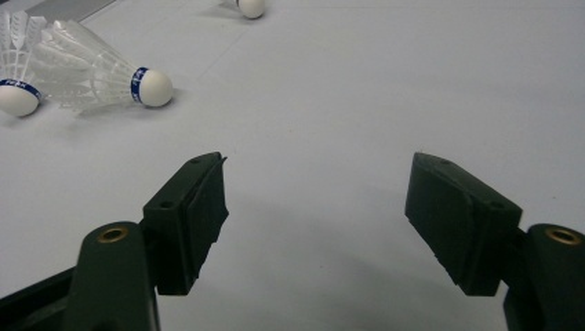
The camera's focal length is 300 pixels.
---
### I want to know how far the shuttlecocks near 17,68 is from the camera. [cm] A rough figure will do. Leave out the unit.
23

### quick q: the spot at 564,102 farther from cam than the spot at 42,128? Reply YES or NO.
NO

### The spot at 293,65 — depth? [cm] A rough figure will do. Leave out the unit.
23

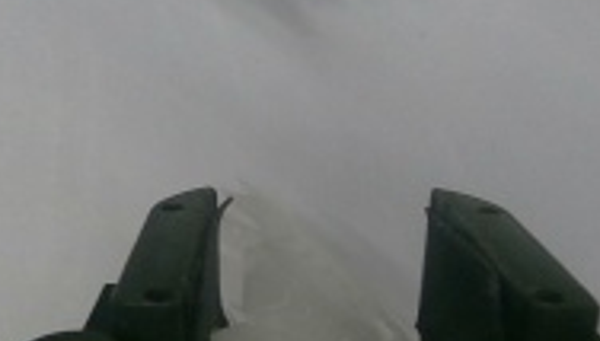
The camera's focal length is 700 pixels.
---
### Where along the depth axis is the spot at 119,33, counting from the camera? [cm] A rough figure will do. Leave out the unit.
18

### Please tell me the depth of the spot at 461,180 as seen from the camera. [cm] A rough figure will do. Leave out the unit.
16

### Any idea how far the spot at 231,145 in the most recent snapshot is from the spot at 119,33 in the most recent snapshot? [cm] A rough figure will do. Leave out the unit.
4

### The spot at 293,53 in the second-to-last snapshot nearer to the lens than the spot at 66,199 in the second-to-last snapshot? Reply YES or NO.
NO

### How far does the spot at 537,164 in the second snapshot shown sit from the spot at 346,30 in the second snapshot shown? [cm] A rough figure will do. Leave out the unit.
6

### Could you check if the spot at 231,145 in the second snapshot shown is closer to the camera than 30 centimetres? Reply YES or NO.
YES

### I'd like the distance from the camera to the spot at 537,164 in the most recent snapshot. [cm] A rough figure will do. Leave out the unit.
16

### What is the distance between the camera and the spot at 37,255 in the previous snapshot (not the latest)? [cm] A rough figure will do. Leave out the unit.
15

